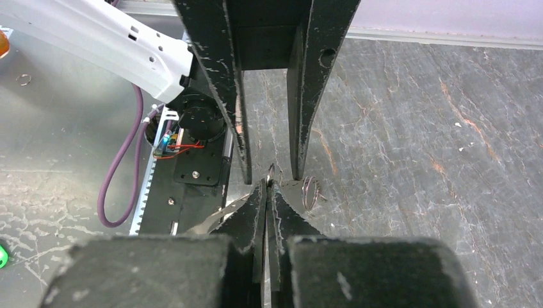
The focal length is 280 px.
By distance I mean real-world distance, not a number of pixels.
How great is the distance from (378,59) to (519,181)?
0.306m

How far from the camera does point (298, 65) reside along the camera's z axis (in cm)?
13.5

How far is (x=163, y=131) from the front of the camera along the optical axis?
1.521 ft

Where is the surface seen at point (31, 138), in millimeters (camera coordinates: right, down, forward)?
(-392, -27, 451)

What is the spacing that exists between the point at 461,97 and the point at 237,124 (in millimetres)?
510

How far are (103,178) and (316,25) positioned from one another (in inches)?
16.69

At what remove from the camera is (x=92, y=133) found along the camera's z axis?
456mm

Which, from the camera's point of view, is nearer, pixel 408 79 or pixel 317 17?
pixel 317 17

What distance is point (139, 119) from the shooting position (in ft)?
1.437

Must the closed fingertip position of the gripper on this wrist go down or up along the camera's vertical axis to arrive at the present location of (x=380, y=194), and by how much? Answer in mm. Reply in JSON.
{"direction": "down", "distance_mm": 44}

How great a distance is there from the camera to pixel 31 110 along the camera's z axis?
18.56 inches

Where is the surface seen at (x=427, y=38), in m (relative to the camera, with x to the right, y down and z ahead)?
(0.319, -0.235, 0.556)

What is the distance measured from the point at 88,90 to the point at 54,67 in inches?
3.60

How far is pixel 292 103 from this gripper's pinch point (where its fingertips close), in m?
0.049

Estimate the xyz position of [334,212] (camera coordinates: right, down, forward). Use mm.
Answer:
(96, 86, 412)

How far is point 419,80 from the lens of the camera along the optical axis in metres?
0.509

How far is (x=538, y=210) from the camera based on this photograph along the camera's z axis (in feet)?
1.363

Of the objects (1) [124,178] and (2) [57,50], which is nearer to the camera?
(1) [124,178]

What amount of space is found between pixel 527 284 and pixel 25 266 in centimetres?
68.4

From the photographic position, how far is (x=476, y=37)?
559mm

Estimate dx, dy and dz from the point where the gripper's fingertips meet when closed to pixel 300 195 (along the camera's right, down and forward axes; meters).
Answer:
(0.048, 0.044, 0.269)

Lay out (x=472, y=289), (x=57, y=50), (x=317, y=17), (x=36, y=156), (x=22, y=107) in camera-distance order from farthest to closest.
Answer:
(x=57, y=50), (x=22, y=107), (x=36, y=156), (x=472, y=289), (x=317, y=17)

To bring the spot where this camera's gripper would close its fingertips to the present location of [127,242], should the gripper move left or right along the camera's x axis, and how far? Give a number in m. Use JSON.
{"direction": "left", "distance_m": 0.016}

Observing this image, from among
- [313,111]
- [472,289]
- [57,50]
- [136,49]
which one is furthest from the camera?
[57,50]

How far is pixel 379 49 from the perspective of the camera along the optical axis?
53.7 centimetres

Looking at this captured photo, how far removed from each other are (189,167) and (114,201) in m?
0.119
